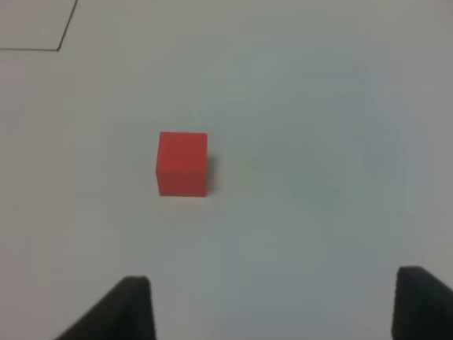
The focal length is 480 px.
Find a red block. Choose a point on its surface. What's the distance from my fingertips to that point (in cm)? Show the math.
Where the fingertips would meet: pixel (263, 293), depth ≈ 12.0 cm
Red block: pixel (181, 168), depth ≈ 38.3 cm
Forward = object depth - fingertip depth = 38.3 - 12.0 = 26.3 cm
Right of the fingertips ≈ -6.0 cm
Down from the fingertips ≈ -3.4 cm
Straight-line distance = √(forward² + right² + down²) = √(26.3² + (-6.0)² + (-3.4)²) = 27.2 cm
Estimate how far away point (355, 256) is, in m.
0.390
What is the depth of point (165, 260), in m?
0.373
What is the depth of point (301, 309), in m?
0.359
